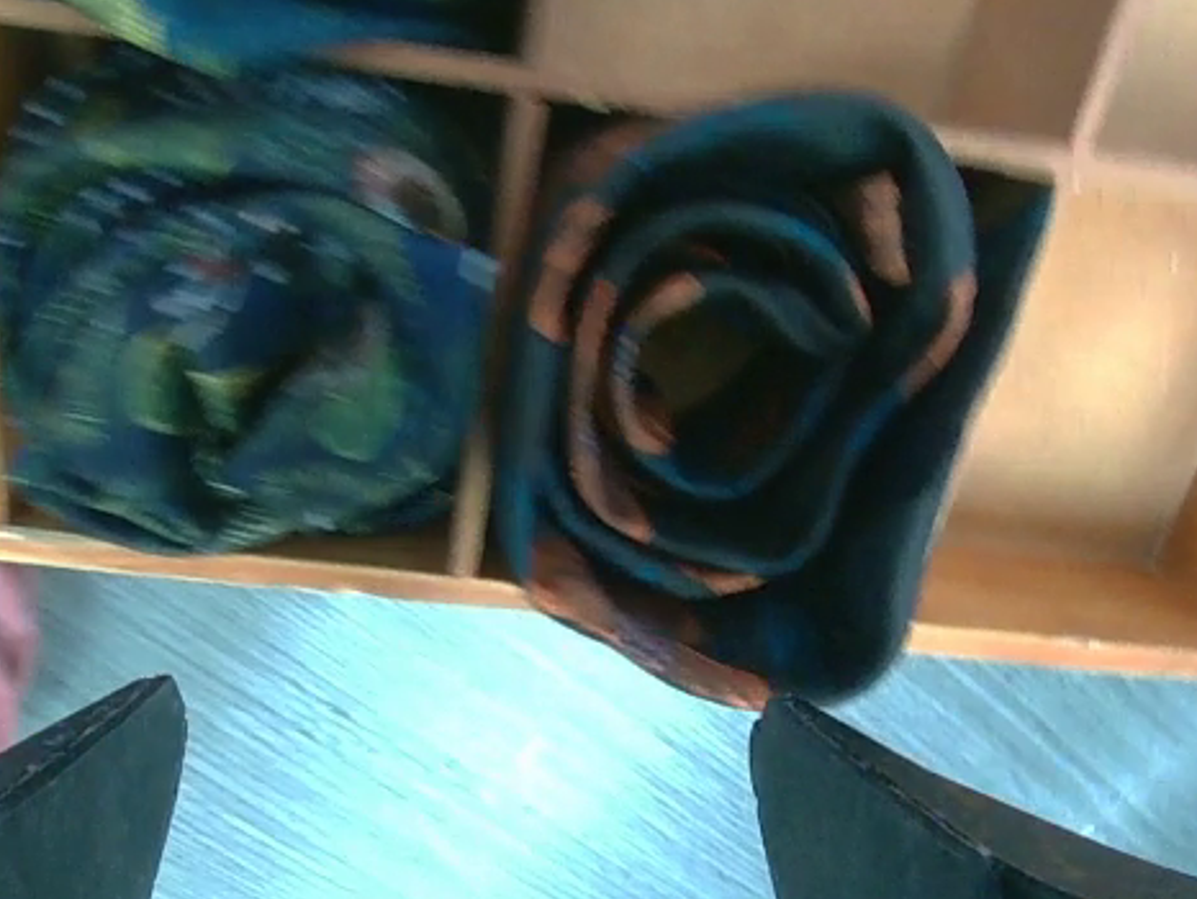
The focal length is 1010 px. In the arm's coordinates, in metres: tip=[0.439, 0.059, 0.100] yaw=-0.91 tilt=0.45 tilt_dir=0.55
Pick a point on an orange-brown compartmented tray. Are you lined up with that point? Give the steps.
Orange-brown compartmented tray: pixel (1123, 535)
Where the gripper would land: (456, 605)
Gap right in the image ≈ 0.154 m
Gap up in the image ≈ -0.003 m
Image right, in the arm's axes = (cos(yaw), sin(yaw)) = (cos(-0.91), sin(-0.91)) = (0.614, -0.790)
Image up, in the arm's axes = (-sin(yaw), cos(yaw)) = (0.790, 0.614)
Move = gap right × image right + gap up × image up = 0.154 × (0.614, -0.790) + (-0.003) × (0.790, 0.614) = (0.092, -0.124) m
New position = tip + move = (0.439, 0.059) + (0.092, -0.124) = (0.531, -0.065) m
Length of the move = √(0.092² + (-0.124)²) = 0.154 m
Lined up (within 0.02 m)? 0.154 ≥ 0.02, so no
